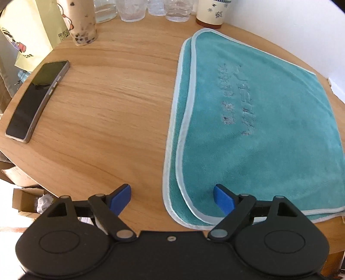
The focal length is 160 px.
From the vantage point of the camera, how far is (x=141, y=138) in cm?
19.2

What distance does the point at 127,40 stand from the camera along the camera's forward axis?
26.6 cm

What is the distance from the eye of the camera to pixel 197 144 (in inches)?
7.34

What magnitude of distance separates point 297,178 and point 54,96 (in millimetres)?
407

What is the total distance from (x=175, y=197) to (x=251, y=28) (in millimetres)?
465

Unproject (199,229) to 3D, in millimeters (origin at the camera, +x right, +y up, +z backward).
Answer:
(28, -86, -149)

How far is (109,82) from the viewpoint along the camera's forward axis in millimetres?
222

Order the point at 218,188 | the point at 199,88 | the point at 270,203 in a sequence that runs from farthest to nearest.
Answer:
the point at 199,88
the point at 218,188
the point at 270,203

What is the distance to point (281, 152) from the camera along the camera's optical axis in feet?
0.634

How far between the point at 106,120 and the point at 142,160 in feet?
0.243

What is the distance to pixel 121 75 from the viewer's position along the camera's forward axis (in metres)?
0.228

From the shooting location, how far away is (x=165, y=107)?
0.210 m

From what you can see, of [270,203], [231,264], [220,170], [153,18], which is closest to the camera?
[231,264]

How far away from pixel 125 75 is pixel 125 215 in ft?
0.657

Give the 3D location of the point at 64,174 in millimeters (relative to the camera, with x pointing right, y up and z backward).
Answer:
(-137, -37, -168)

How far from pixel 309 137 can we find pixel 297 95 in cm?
9.7

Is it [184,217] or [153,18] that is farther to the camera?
[153,18]

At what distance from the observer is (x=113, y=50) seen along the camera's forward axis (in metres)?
0.252

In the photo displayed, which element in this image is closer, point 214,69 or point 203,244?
point 203,244

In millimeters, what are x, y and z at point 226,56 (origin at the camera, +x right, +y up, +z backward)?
(100, 168, -255)

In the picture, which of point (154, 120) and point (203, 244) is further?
point (154, 120)

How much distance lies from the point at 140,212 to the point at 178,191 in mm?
48

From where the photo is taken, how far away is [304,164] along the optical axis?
7.54 inches
